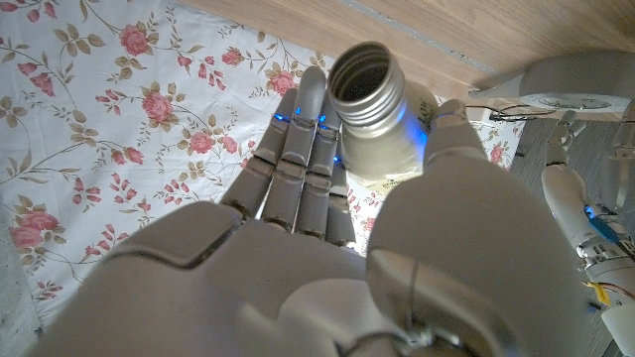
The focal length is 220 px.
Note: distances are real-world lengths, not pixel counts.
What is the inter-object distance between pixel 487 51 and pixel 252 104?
1.595 feet

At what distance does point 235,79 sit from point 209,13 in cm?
12.3

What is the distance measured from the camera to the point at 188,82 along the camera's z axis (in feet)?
1.637

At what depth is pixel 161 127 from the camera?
0.508 metres

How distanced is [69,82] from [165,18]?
8.61 inches

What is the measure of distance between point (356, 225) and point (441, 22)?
58.0 centimetres

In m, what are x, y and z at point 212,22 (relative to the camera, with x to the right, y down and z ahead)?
(-0.237, -0.330, 0.480)

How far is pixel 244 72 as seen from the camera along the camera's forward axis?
53.0 cm

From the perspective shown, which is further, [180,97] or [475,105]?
[475,105]

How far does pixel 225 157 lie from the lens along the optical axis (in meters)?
0.572

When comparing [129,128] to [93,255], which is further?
[93,255]

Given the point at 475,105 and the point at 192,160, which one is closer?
the point at 192,160

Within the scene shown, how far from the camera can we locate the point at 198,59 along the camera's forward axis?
492mm

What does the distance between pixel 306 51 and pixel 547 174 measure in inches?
20.91

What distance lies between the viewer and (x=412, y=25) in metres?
0.331

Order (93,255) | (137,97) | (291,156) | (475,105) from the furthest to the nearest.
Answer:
1. (475,105)
2. (93,255)
3. (137,97)
4. (291,156)

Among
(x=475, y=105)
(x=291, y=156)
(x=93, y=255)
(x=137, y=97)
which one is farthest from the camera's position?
(x=475, y=105)

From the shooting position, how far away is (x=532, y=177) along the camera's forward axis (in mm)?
1693

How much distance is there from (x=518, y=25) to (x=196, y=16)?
0.565 meters

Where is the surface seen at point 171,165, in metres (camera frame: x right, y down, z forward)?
(-0.366, -0.047, 0.537)

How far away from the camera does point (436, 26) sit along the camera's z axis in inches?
12.57

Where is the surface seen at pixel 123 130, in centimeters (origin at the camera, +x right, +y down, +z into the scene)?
(-43.7, -11.4, 48.6)

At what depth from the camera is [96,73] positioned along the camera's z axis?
1.457 feet
